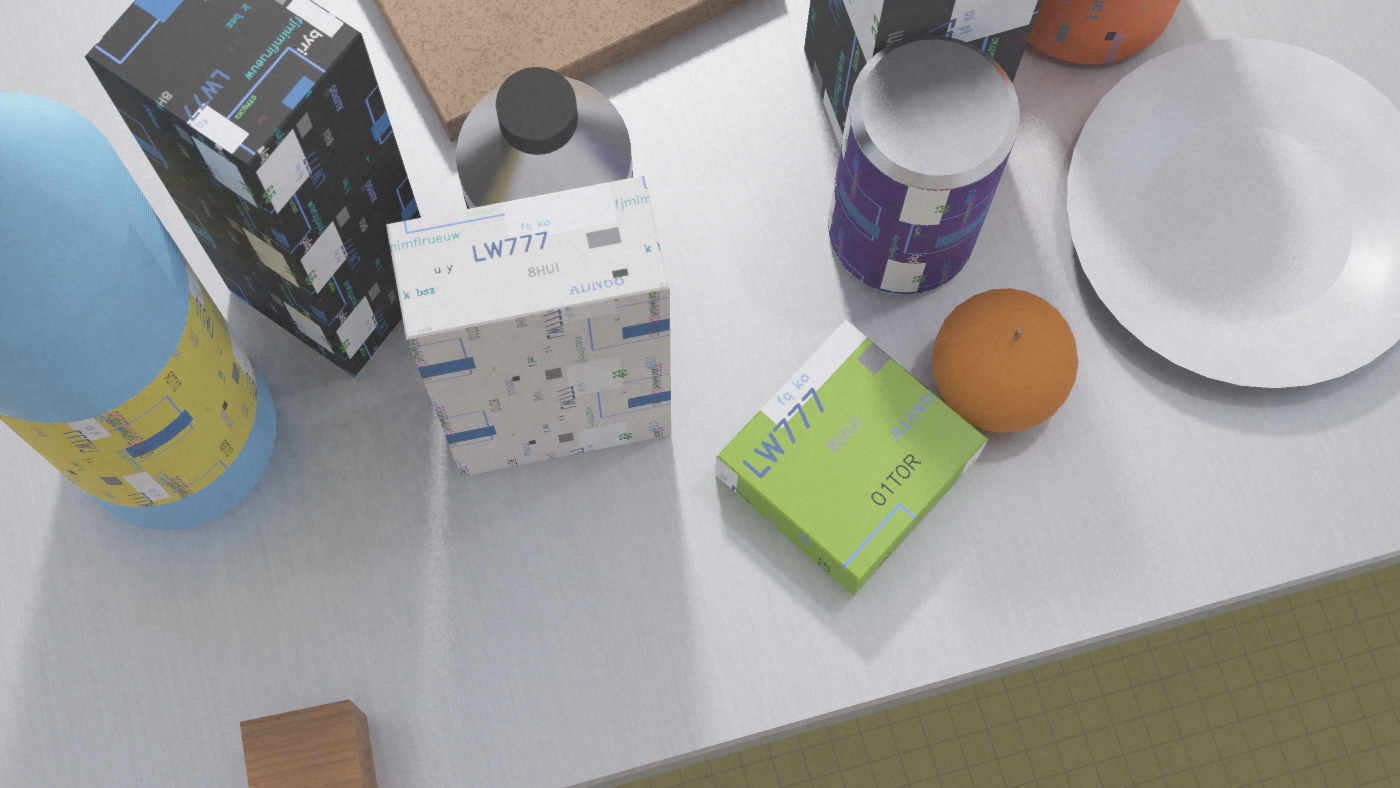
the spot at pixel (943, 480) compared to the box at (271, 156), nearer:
The box at (271, 156)
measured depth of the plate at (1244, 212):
86.1 cm
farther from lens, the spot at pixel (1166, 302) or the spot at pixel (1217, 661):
The spot at pixel (1217, 661)
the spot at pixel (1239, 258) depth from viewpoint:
85.4 cm
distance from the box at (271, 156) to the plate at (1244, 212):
44.4 cm
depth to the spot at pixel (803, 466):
79.6 cm
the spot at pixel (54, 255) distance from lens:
58.4 cm
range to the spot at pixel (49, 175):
58.0 cm
